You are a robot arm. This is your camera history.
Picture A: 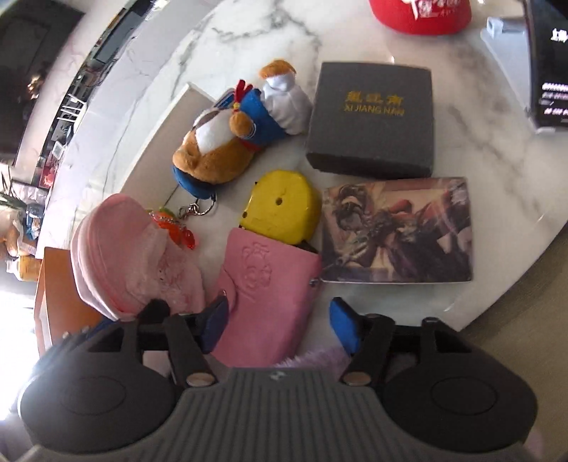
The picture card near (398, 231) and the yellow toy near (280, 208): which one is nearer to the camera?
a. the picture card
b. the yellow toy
a
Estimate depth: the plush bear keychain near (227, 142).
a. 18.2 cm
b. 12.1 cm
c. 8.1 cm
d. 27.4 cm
a
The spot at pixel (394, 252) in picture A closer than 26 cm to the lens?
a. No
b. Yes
b
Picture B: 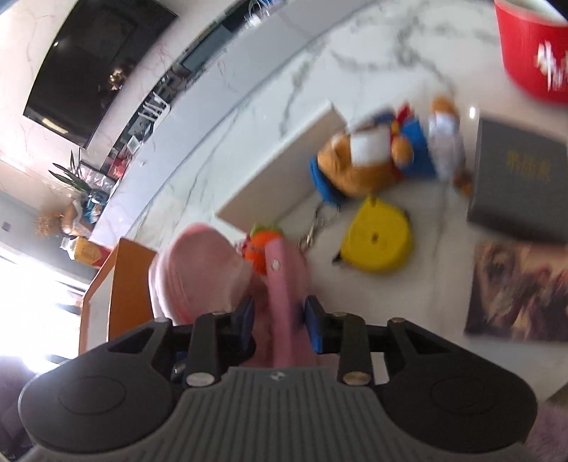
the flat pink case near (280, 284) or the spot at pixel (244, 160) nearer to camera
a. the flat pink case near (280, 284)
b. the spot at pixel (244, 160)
a
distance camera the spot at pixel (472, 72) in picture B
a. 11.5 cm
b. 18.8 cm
b
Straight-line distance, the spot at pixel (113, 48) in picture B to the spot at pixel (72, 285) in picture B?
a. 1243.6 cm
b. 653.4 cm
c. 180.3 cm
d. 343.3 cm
d
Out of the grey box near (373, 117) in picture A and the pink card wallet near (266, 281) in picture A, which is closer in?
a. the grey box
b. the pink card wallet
a
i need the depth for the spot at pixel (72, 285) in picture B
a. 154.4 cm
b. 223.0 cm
b
